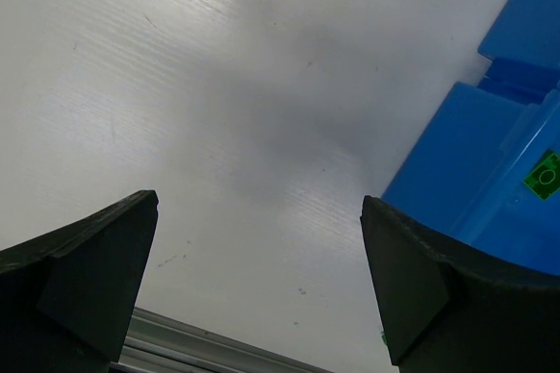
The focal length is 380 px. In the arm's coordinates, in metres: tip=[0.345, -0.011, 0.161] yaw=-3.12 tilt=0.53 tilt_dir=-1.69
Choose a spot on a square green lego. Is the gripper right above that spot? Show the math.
Square green lego: at (551, 174)
Spot straight below the gripper: (249, 113)
Error right in the picture ≈ 0.240 m
Error up in the picture ≈ -0.046 m
Picture right, in the arm's axes = (cos(yaw), sin(yaw)) = (cos(-3.12), sin(-3.12)) = (-1.000, -0.022)
Picture up, in the arm's axes = (-sin(yaw), cos(yaw)) = (0.022, -1.000)
Move = error right × picture right + error up × picture up = 0.240 × (-1.000, -0.022) + (-0.046) × (0.022, -1.000) = (-0.241, 0.041) m
Goal = tip + move = (0.345, -0.011) + (-0.241, 0.041) = (0.104, 0.030) m
Distance to move = √((-0.241)² + 0.041²) = 0.244 m
Lined up (within 0.02 m)? 0.244 ≥ 0.02, so no
